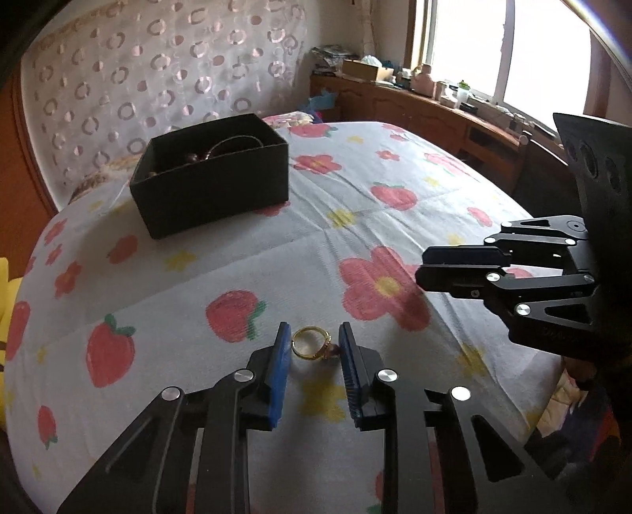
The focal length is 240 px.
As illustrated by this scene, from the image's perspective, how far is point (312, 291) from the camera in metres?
0.149

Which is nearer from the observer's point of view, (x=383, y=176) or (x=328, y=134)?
(x=383, y=176)

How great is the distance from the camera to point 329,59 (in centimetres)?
147.4

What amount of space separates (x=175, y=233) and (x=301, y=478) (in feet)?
0.639

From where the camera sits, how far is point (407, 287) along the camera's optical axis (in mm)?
155

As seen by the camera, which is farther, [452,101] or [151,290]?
[452,101]

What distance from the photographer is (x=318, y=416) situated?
0.335 ft

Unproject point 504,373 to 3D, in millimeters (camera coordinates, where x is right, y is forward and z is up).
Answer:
(123, 112, -67)

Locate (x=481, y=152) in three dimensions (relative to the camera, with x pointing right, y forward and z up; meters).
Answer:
(0.849, 0.925, 0.600)

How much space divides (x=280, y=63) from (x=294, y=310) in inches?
86.28

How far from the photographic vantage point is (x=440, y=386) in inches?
4.35

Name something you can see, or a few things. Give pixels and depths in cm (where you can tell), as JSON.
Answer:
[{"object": "white sheet", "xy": [237, 257], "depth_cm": 16.5}, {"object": "black open box", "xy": [213, 194], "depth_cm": 17.2}, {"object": "cluttered wooden cabinet", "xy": [435, 107], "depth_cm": 101.3}, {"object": "gold ring", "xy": [312, 343]}]

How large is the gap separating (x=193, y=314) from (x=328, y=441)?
105mm

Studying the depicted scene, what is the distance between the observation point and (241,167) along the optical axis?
0.166 metres

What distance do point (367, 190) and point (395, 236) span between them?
0.229 feet

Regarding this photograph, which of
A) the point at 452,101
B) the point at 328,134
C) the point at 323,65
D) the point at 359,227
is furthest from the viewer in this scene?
the point at 323,65

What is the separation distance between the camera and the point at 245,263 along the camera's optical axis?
162 mm

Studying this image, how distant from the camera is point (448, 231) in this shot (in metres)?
0.198
